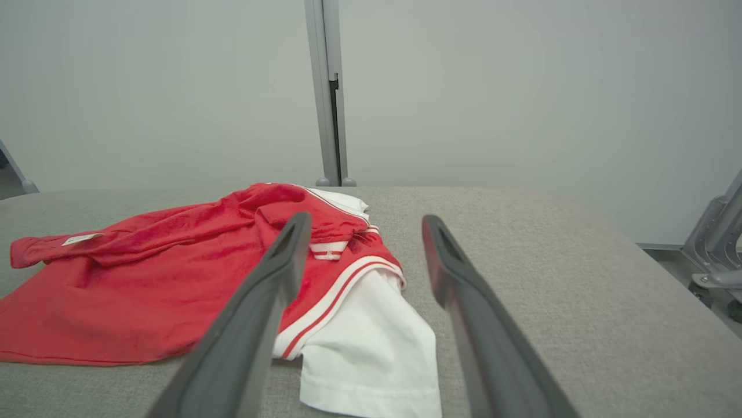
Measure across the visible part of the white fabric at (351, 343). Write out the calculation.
True size ≈ 8.6 cm
Endpoints: (305, 343), (435, 343)
Size in the image = 435 - 305 = 130 px
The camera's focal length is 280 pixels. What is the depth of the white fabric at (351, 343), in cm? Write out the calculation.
Distance = focal length * true size / size in the image = 280 * 8.6 / 130 = 18.5 cm
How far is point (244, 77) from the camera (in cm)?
64.5
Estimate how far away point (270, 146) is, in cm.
72.6
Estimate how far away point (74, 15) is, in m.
0.60
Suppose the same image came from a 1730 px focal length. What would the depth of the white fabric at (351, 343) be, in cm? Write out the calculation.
Distance = focal length * true size / size in the image = 1730 * 8.6 / 130 = 114.4 cm
